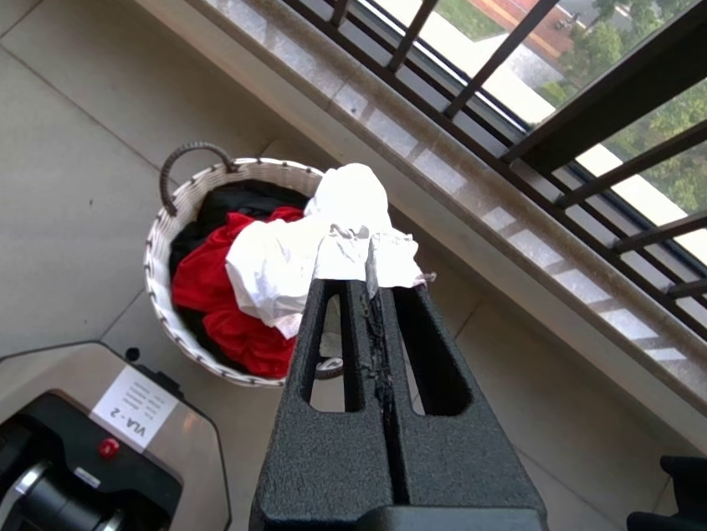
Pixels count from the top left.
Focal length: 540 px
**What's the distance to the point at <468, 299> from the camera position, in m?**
1.066m

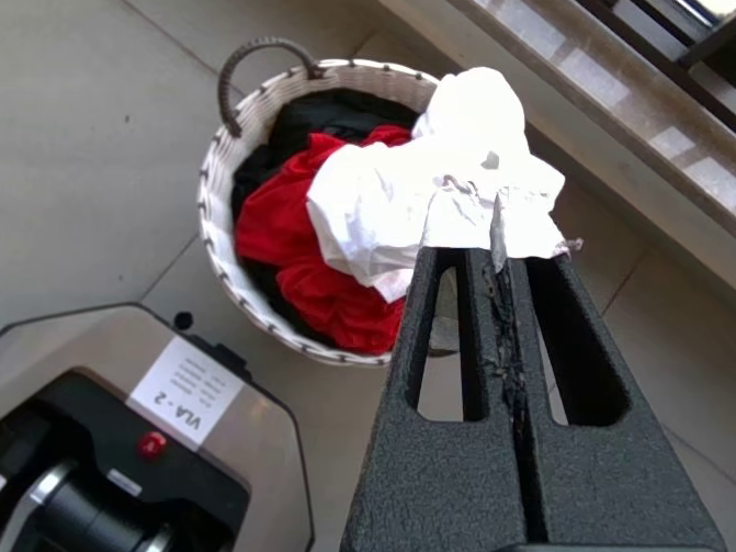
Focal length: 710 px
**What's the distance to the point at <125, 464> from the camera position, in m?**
0.768m

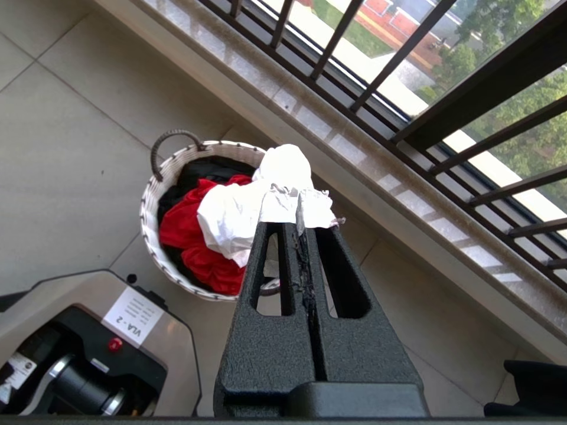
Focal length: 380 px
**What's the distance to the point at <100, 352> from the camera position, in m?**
0.717m

